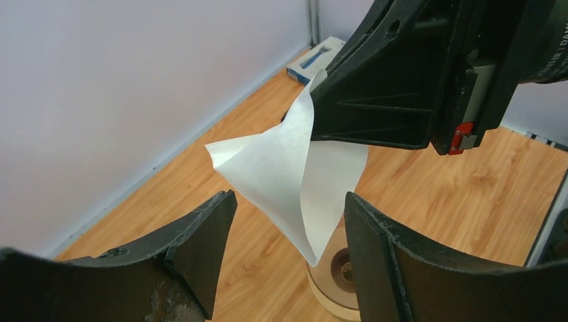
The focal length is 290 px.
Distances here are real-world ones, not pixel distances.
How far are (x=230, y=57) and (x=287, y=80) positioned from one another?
17.7 centimetres

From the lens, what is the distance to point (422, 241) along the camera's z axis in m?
0.086

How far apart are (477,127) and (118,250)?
151mm

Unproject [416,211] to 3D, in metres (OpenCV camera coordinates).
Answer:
(0.246, 0.093, 0.560)

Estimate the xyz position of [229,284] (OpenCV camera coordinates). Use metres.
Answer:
(-0.109, 0.220, 0.525)

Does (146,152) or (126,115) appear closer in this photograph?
(126,115)

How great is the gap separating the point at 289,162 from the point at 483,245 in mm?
520

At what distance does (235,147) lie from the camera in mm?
191

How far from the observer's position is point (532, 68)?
125mm

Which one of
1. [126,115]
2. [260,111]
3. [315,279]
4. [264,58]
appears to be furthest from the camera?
[264,58]

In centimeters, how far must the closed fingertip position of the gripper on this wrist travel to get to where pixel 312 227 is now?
5.0

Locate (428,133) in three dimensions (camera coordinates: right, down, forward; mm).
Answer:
(72, -16, 149)

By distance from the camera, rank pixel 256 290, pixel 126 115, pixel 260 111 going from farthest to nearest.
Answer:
pixel 260 111
pixel 126 115
pixel 256 290

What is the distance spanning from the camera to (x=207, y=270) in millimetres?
107

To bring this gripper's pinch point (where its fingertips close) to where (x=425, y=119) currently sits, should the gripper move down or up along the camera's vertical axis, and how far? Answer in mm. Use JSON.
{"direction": "up", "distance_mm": 40}

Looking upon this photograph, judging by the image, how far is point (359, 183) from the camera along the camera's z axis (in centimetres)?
61.1

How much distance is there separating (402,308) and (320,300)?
12.50 inches

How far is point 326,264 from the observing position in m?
0.386

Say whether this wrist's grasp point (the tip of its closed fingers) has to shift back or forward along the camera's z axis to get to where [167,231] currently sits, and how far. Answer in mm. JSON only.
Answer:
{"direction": "back", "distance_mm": 58}

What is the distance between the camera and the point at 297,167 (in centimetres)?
14.5

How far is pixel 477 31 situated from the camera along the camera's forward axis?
11.4 cm

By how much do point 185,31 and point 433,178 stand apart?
1.984 feet

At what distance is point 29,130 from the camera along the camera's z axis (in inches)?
19.24

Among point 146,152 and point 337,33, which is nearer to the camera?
point 146,152

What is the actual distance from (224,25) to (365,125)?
628 mm

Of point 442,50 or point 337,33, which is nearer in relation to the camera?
point 442,50

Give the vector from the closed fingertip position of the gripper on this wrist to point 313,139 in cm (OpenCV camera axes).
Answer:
(1.6, -3.1, 2.0)
